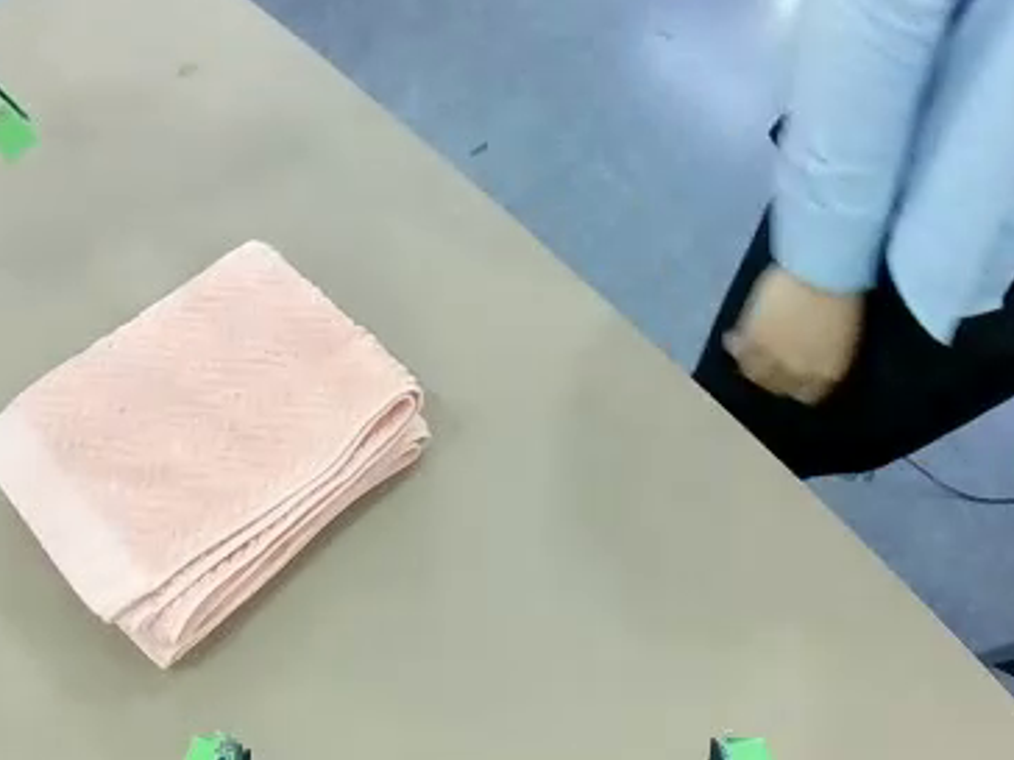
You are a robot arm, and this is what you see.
Q: Can you estimate how wide the towel located at [207, 449] actually is?
A: 0.352 m
B: 0.249 m
A: B
Q: What's the camera depth reading for the towel located at [207, 449]?
A: 0.324 m
B: 1.209 m
C: 0.626 m
A: C
